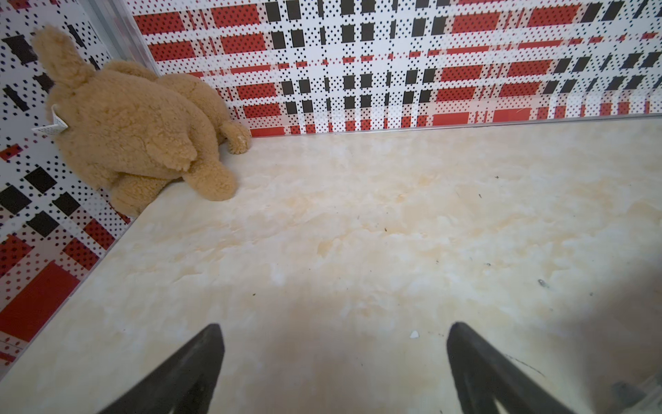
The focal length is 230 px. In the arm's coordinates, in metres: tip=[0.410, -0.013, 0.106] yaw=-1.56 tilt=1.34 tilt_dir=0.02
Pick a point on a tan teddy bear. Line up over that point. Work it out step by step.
Tan teddy bear: pixel (136, 126)
Going straight down, the gripper lands at: (342, 397)
Error right in the image ≈ -0.193 m
Error up in the image ≈ 0.186 m
Image right, in the arm's axes = (cos(yaw), sin(yaw)) = (cos(-1.56), sin(-1.56)) = (0.011, -1.000)
Image up, in the arm's axes = (-sin(yaw), cos(yaw)) = (1.000, 0.011)
Move = error right × image right + error up × image up = -0.193 × (0.011, -1.000) + 0.186 × (1.000, 0.011) = (0.184, 0.195) m
New position = tip + move = (0.410, -0.013) + (0.184, 0.195) = (0.594, 0.182) m
Distance to move = √(0.184² + 0.195²) = 0.268 m
Already lined up (within 0.02 m)? 0.268 ≥ 0.02, so no
